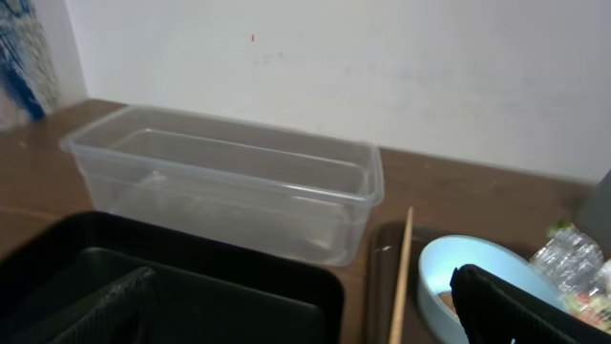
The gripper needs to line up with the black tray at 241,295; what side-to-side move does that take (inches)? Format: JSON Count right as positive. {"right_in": -2.4}
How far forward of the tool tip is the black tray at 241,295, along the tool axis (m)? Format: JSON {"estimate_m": 0.134}
